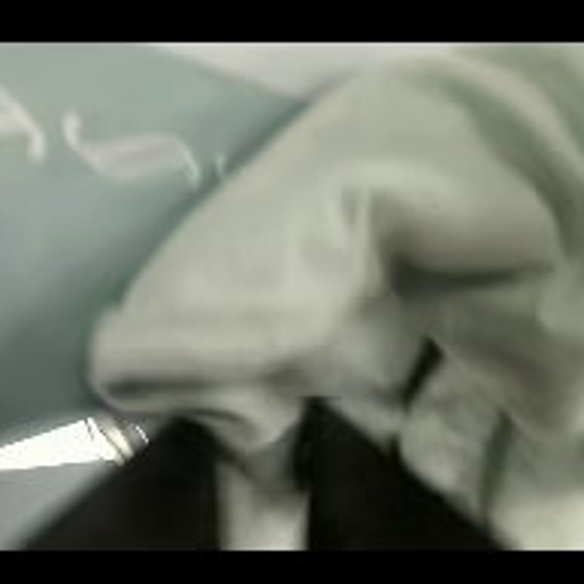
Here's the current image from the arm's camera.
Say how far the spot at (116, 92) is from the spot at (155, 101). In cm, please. 0.8 centimetres
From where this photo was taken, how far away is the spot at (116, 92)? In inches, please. 5.0 inches
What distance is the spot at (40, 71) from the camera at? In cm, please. 11.7 centimetres
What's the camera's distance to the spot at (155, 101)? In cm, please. 13.1 centimetres
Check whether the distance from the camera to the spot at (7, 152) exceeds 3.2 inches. yes
